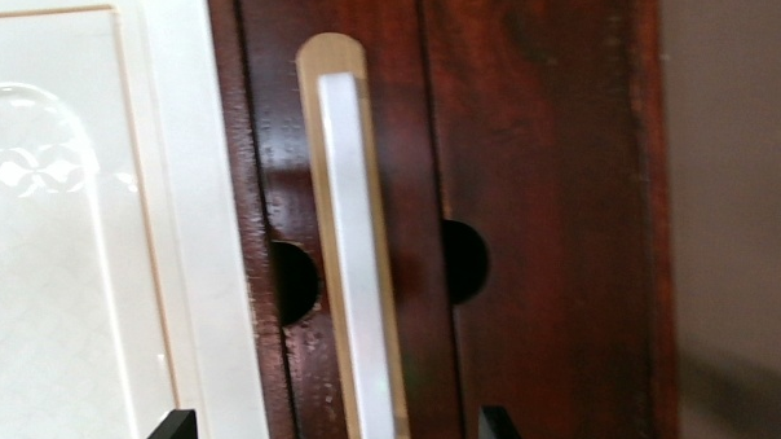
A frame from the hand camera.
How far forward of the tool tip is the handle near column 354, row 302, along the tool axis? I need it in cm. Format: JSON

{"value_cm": 4.5}

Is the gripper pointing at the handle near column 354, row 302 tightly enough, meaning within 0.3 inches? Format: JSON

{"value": false}

